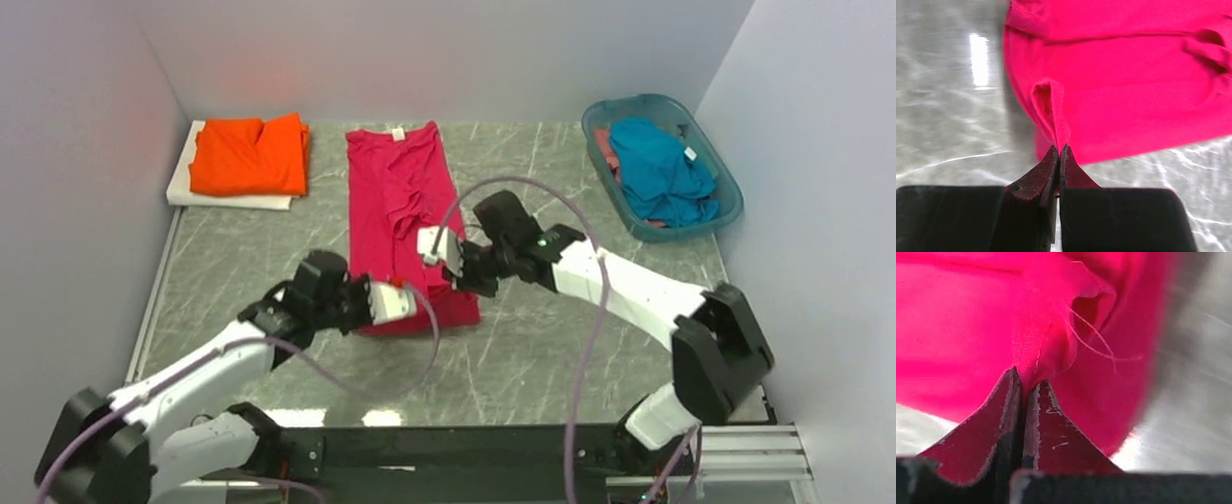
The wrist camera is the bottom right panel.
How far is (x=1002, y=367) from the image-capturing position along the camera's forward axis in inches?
9.49

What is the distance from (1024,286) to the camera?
0.726 feet

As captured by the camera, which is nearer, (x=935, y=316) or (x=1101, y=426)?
(x=1101, y=426)

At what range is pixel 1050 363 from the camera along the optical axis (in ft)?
0.449

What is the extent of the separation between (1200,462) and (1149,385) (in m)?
0.041

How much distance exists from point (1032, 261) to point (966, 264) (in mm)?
42

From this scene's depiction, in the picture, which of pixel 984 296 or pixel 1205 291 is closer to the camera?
pixel 1205 291

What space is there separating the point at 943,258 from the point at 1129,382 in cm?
12.3

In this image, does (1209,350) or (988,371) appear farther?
(988,371)

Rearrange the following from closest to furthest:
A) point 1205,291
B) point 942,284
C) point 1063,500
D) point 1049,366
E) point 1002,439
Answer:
1. point 1063,500
2. point 1002,439
3. point 1049,366
4. point 1205,291
5. point 942,284

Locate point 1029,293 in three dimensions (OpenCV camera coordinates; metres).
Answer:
(-0.017, -0.041, 0.217)

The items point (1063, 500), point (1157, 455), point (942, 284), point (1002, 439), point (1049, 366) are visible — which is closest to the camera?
point (1063, 500)

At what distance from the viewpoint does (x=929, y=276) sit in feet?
0.806

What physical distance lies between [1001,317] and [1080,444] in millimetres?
156

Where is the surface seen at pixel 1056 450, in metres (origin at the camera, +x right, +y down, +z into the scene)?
(-0.001, 0.013, 0.086)

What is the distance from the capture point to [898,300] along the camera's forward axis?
258 millimetres

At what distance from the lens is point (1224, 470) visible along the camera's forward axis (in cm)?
21.0

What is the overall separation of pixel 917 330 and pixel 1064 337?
0.148 metres

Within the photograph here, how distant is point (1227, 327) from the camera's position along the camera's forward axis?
0.198 metres

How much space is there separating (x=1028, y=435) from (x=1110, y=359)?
0.354 ft

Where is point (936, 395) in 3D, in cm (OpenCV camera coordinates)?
(-7.4, 1.0, 26.2)

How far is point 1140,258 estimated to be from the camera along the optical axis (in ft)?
0.637

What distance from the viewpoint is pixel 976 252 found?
23.3 cm
